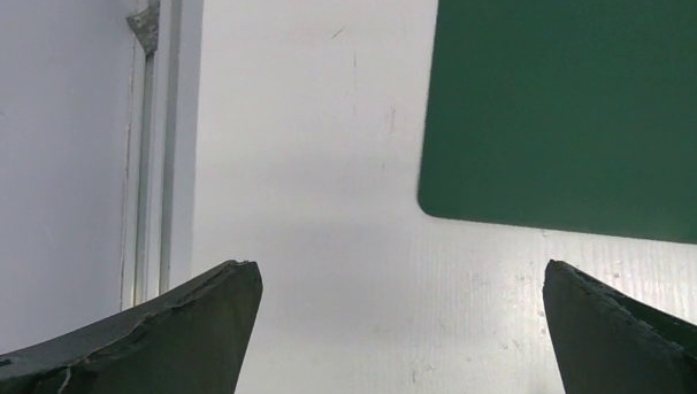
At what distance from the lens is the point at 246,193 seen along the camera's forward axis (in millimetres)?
367

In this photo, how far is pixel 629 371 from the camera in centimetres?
8.6

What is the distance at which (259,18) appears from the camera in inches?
15.26

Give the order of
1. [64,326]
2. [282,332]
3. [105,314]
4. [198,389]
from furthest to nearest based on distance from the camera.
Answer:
[105,314]
[64,326]
[282,332]
[198,389]

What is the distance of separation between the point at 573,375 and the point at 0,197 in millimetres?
341

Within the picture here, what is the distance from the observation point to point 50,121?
1.187ft

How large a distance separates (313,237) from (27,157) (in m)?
0.190

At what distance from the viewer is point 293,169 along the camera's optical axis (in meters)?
0.361

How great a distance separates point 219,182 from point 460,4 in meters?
0.215

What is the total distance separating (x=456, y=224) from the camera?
32.9 cm

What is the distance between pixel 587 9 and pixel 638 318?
30.3 centimetres

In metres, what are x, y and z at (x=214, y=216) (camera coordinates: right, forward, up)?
(-0.095, 0.370, -0.016)

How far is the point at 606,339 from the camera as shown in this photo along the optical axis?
97 millimetres

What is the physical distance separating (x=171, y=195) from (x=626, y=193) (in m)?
0.330

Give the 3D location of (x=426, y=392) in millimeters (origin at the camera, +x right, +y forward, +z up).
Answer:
(51, 318, -130)

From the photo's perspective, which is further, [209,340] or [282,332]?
[282,332]

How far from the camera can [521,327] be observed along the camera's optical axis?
0.310 meters

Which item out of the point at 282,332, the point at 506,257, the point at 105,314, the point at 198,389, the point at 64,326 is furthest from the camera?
the point at 105,314

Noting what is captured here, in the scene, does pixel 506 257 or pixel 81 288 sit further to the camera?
pixel 81 288

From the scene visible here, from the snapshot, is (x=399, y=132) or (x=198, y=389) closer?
(x=198, y=389)

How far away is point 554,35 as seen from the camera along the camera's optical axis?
1.092 ft

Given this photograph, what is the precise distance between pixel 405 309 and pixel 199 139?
0.642 ft

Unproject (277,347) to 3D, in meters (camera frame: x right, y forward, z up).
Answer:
(-0.048, 0.345, -0.105)
